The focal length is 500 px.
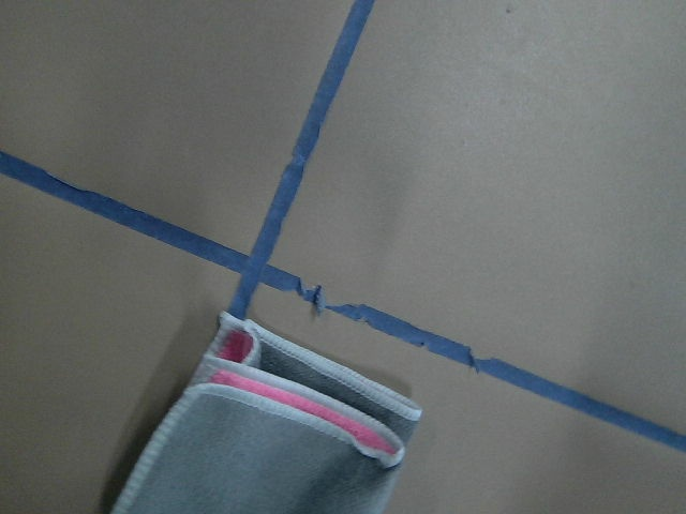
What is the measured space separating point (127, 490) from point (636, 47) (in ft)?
1.21

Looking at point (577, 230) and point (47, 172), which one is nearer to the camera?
point (47, 172)

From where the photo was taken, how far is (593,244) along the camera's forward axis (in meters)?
0.29

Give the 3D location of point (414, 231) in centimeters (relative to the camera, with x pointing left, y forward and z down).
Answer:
(-3.9, 27.5, -1.6)

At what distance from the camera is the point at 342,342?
270 mm

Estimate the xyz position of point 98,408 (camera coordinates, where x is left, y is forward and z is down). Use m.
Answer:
(0.125, 0.253, 0.076)

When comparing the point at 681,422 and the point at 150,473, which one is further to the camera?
the point at 681,422

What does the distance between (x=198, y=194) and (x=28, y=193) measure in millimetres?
83

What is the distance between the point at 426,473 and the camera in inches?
10.91

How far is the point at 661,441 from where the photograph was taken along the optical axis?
295 millimetres

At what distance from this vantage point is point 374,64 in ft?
0.89

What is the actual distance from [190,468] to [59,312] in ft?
0.34

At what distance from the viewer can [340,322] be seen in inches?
10.64

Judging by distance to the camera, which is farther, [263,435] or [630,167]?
[630,167]

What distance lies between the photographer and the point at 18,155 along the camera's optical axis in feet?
0.81

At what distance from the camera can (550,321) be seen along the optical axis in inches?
11.25

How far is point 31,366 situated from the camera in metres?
0.25

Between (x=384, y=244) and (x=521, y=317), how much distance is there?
89 millimetres

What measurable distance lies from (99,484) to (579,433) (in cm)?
26.4

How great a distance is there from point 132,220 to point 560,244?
0.23m

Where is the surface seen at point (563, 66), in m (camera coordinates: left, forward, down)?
(-0.126, 0.285, -0.111)
